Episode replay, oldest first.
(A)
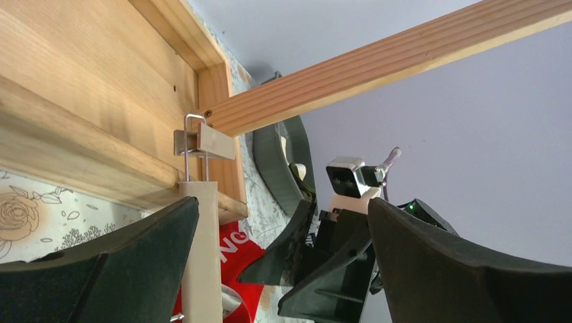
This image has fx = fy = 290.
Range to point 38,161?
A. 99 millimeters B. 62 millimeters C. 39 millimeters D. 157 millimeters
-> D. 157 millimeters
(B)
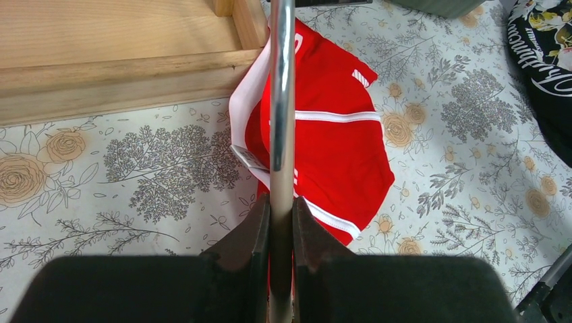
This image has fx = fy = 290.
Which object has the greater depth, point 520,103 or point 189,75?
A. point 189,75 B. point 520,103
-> B. point 520,103
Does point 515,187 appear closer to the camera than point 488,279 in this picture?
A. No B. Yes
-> A. No
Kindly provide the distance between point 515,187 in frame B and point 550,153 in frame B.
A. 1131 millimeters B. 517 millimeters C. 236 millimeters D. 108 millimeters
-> D. 108 millimeters
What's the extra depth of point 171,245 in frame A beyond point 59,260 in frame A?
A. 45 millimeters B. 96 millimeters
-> A. 45 millimeters
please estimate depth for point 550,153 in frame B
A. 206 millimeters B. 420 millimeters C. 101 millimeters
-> B. 420 millimeters
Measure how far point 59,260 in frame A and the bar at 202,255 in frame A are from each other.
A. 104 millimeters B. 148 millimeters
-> B. 148 millimeters
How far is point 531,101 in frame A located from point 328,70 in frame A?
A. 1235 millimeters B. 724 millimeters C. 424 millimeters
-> B. 724 millimeters
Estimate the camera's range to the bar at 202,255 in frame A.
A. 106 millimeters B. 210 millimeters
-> B. 210 millimeters
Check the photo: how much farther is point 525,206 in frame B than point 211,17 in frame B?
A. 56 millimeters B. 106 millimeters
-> A. 56 millimeters
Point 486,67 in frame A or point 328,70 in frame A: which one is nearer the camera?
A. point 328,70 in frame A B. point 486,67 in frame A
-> A. point 328,70 in frame A
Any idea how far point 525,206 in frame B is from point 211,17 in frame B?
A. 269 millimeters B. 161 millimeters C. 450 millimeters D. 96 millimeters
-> C. 450 millimeters
